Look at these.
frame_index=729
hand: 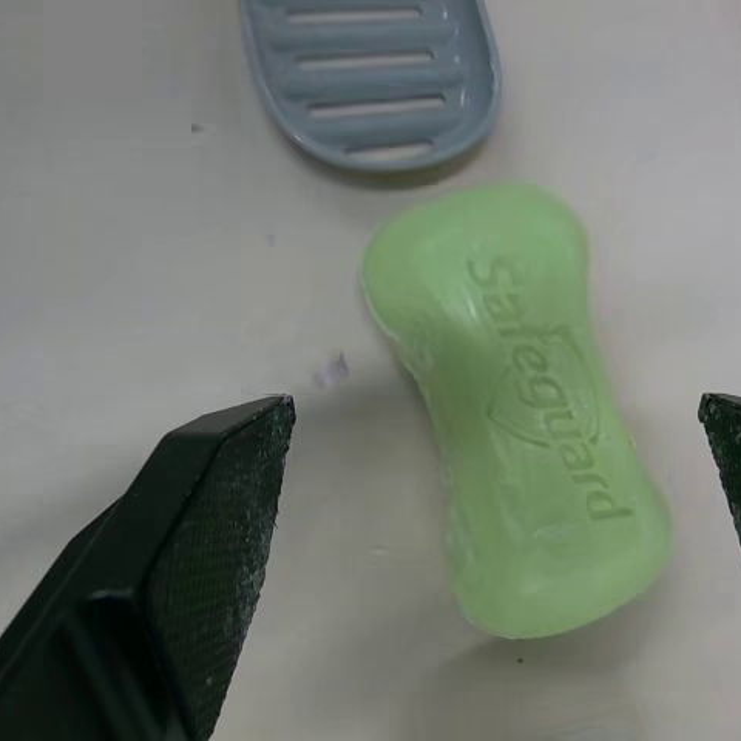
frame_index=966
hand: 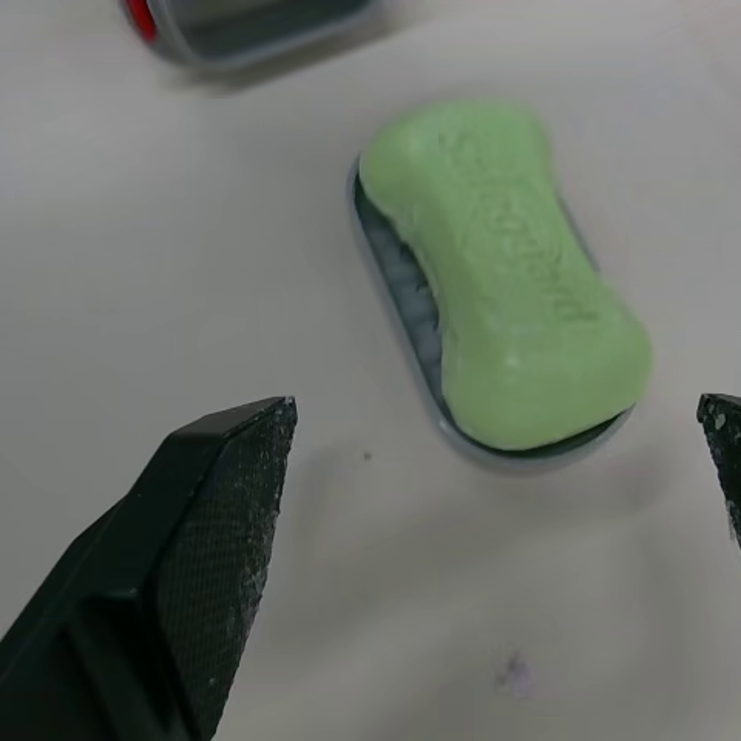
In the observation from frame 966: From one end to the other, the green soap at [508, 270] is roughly 9.0 centimetres.
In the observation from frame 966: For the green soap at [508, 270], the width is 4.8 centimetres.
